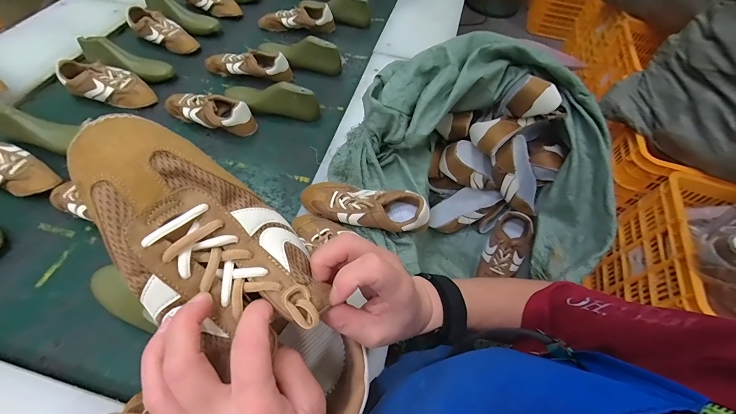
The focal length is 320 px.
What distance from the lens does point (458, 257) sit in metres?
0.928

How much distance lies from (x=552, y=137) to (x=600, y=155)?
0.159m

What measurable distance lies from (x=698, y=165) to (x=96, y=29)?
6.067ft

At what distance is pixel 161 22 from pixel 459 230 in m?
1.153

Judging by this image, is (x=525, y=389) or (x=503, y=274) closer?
(x=525, y=389)

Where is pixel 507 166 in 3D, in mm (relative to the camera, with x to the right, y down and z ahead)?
(347, -100, 786)

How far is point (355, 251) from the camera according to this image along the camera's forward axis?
0.707 ft

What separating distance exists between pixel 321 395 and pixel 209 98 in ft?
2.686

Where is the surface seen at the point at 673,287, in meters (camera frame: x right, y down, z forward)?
(0.716, 0.190, 0.744)

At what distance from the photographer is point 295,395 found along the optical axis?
18.8cm

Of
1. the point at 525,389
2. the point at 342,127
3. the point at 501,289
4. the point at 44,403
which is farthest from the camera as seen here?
the point at 342,127

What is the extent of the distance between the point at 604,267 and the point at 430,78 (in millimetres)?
846

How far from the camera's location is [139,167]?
19.1 centimetres

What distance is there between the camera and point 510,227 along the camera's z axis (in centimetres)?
94.6

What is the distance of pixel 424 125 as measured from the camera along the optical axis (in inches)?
24.64

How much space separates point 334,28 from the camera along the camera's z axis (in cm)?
113.4

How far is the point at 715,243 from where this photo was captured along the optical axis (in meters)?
0.646

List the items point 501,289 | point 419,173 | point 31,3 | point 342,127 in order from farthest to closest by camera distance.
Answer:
point 31,3 > point 342,127 > point 419,173 > point 501,289

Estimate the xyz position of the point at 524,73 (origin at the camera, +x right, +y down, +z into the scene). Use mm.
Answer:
(355, -303, 717)

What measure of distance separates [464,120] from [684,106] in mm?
612

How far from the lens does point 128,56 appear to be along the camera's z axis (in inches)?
36.17

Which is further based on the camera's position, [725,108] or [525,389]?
[725,108]

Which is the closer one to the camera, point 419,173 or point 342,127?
point 419,173
